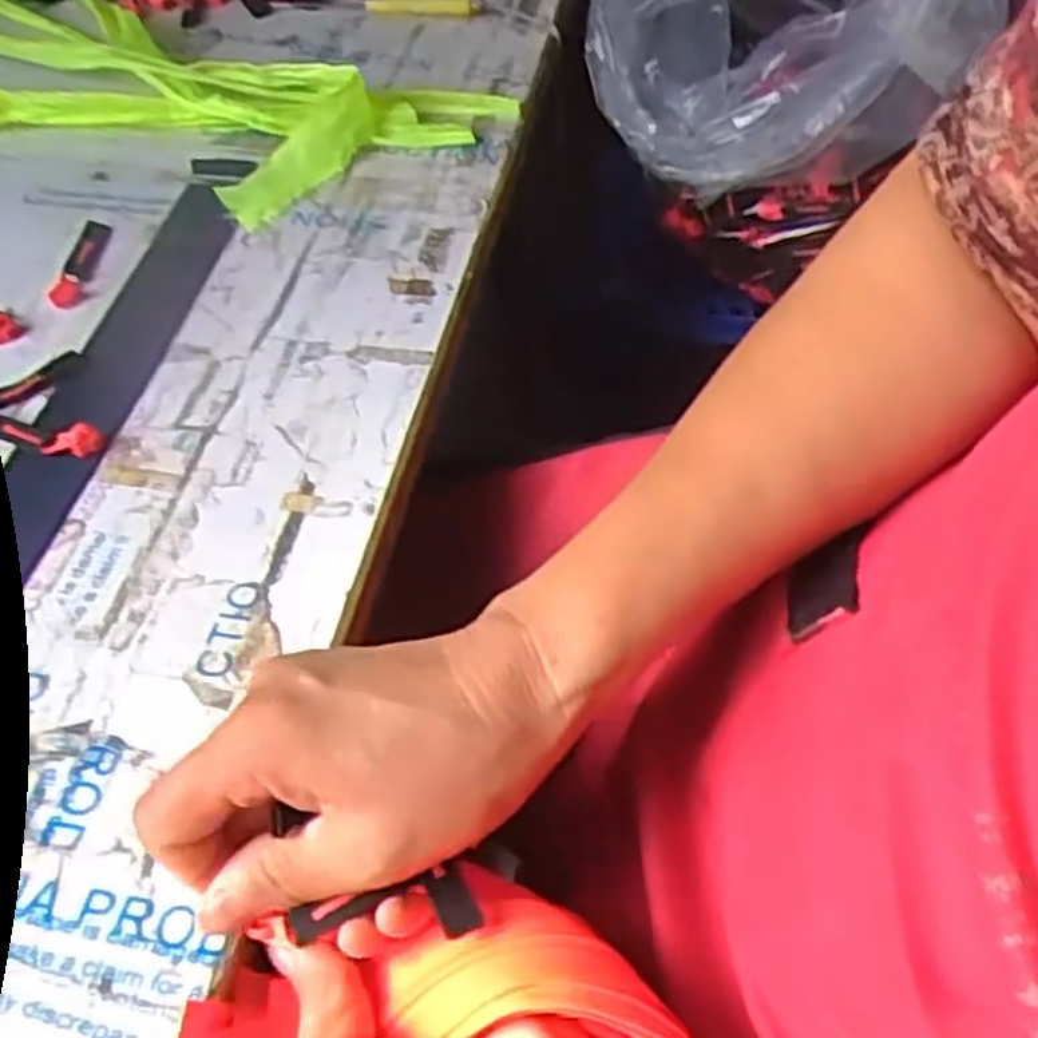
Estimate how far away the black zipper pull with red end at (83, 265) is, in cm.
51.4
